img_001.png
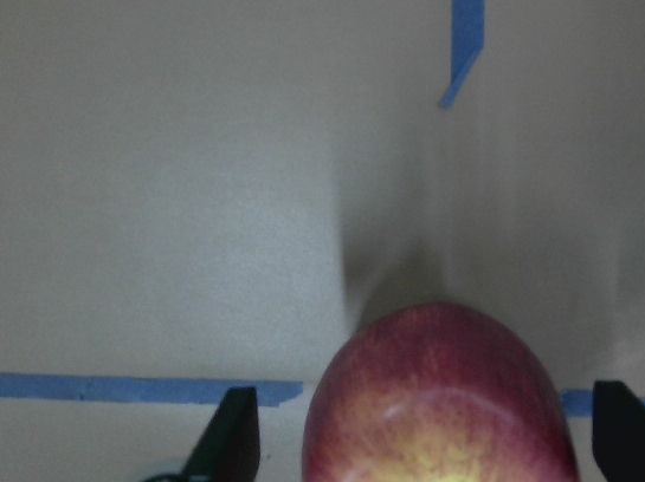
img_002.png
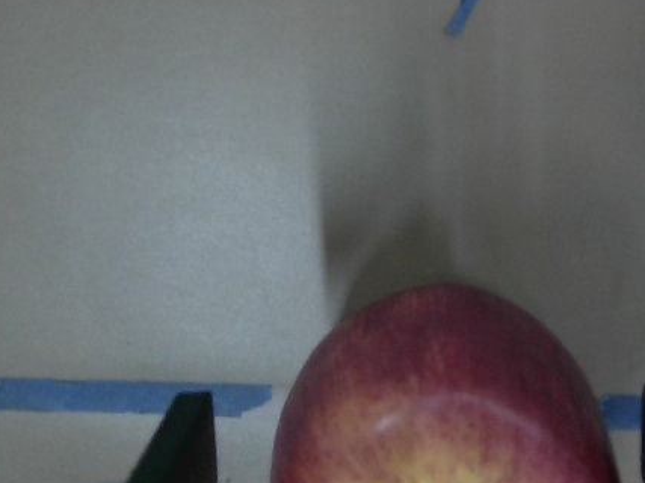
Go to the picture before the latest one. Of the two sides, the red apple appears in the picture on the right.
